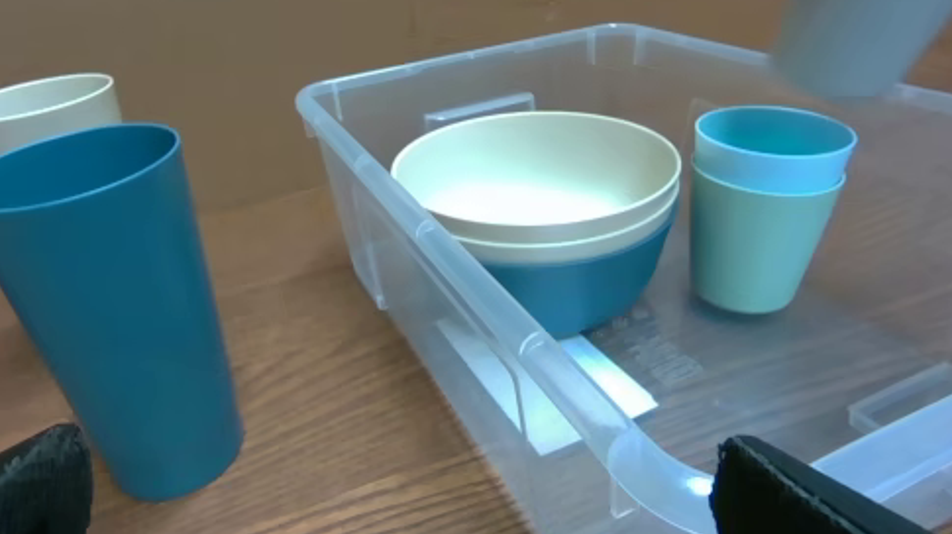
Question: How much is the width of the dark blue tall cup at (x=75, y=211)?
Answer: 7.6 cm.

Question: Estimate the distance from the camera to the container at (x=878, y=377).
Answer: 32.8 cm.

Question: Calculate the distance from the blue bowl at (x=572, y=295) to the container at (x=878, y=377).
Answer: 16.3 cm.

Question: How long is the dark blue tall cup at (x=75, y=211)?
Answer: 17.9 cm.

